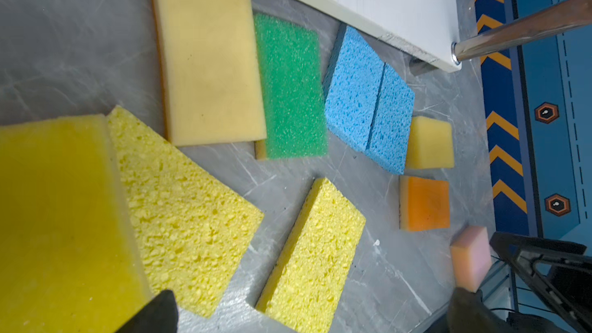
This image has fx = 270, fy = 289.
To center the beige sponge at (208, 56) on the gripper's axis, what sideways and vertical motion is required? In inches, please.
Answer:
2.8 inches left, then 2.2 inches up
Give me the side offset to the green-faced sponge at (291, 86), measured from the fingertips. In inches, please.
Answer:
0.6 inches left
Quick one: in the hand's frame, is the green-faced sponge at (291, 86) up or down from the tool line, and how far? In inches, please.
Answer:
1.0 inches up
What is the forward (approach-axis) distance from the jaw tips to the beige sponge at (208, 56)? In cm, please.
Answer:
14.1 centimeters
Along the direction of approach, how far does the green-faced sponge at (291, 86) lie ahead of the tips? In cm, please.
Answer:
18.1 centimeters
